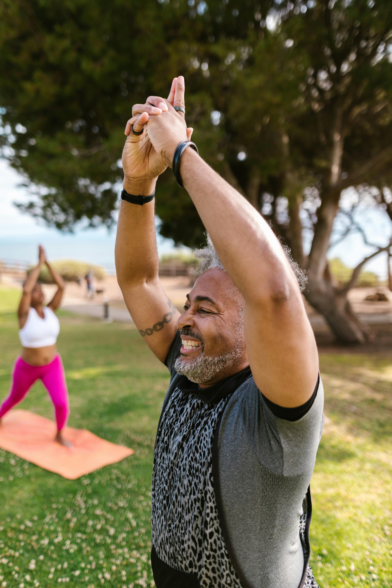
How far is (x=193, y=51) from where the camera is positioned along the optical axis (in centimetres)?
739

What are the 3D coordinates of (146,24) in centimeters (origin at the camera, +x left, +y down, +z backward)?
(89, -480, -693)

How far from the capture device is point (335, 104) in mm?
9422

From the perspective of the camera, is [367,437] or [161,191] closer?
[367,437]

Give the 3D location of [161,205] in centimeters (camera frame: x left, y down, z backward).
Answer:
(81, -205, -901)

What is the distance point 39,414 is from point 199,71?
705 cm

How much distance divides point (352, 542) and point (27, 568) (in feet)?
8.20

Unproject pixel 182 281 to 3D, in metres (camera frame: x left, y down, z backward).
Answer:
(0.98, -0.95, -29.31)

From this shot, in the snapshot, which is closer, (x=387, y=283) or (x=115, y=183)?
(x=115, y=183)

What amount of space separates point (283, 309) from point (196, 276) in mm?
1026

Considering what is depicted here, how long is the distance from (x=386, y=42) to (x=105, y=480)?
9.53 m

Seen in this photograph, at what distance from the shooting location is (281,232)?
11.4 m

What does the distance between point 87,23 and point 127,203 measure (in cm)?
750

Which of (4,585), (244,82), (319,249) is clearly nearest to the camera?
(4,585)

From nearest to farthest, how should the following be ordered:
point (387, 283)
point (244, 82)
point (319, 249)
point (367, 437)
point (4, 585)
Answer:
1. point (4, 585)
2. point (367, 437)
3. point (244, 82)
4. point (319, 249)
5. point (387, 283)

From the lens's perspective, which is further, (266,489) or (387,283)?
(387,283)

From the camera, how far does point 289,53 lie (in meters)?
7.17

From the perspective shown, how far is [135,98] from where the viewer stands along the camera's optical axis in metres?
8.19

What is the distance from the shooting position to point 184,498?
1.35 metres

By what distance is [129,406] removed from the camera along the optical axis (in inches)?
241

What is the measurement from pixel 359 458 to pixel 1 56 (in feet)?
30.3

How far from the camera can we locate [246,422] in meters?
1.18

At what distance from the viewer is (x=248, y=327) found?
980mm
